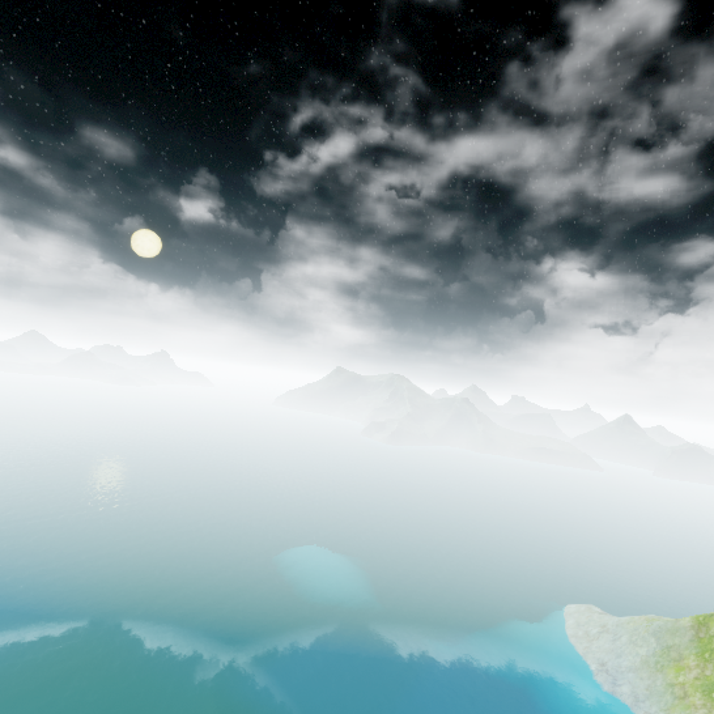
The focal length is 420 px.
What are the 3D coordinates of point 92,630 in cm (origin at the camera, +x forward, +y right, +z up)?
(6792, -4348, -4517)

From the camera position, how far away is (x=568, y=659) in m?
67.2

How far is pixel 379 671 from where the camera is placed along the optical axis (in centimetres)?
6896

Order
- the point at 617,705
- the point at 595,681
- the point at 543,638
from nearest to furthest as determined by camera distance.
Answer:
1. the point at 617,705
2. the point at 595,681
3. the point at 543,638

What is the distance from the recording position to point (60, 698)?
5647cm

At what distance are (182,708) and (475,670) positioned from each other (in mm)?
44563

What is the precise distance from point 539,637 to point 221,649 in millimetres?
54799

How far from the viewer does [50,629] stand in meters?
66.5

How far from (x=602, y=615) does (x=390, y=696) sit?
41330mm

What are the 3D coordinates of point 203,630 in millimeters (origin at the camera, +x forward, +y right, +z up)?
(74134, -27501, -49159)

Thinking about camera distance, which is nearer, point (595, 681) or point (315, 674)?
point (595, 681)

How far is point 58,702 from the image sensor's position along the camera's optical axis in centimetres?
5575

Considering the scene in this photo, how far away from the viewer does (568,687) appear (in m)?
62.0

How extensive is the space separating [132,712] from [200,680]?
10.6 metres

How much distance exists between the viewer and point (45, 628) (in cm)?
6647

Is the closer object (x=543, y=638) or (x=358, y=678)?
(x=358, y=678)

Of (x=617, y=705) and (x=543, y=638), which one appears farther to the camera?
(x=543, y=638)

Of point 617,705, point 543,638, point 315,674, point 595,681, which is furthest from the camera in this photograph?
point 543,638

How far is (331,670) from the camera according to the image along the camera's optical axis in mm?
69369

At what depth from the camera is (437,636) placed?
75765 mm

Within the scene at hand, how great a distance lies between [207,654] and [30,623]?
28888 millimetres

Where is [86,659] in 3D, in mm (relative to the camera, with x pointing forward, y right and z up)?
(63029, -41162, -46310)

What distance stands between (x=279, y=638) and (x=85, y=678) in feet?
97.1
